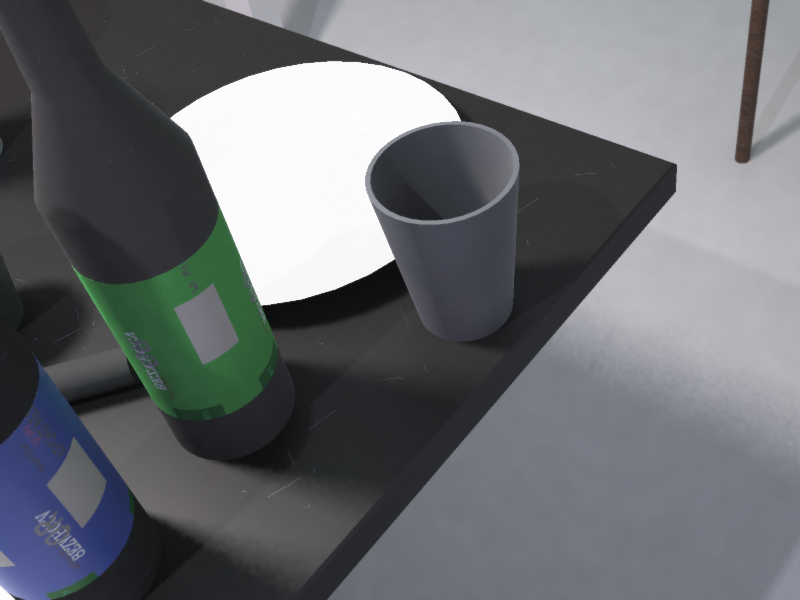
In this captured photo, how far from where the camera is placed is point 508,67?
2.224 m

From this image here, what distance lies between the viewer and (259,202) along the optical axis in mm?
697

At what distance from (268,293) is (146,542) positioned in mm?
177

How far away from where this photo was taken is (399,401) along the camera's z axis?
56.2 cm

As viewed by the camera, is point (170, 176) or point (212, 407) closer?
point (170, 176)

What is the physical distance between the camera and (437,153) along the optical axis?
0.561 m

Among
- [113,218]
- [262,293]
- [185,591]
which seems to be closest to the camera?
[113,218]

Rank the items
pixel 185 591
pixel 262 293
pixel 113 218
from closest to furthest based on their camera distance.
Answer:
1. pixel 113 218
2. pixel 185 591
3. pixel 262 293

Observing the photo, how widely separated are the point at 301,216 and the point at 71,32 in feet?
0.999

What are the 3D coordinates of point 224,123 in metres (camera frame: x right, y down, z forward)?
(-0.137, -0.138, 0.756)

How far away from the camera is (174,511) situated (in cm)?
53.8

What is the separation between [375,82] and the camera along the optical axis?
74.8 cm

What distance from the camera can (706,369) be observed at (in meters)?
1.580

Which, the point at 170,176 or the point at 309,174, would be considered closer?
the point at 170,176

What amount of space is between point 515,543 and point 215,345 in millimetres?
1034

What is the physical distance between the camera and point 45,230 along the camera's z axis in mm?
724

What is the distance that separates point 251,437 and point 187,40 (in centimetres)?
46.2

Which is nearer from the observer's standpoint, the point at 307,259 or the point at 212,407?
the point at 212,407

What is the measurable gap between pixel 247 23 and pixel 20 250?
0.989 ft

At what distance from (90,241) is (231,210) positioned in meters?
0.273

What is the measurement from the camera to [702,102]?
2026mm

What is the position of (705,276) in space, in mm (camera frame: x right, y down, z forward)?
(539, -41, 1711)

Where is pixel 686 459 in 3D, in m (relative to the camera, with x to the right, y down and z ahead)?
(0.436, 0.243, 1.477)
